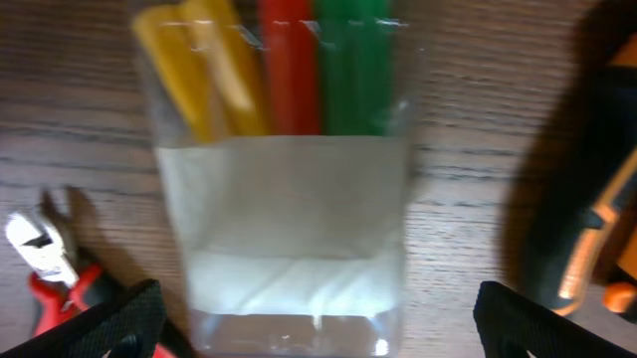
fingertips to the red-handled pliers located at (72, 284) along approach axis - 1.8 cm.
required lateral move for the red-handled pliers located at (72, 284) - Left.
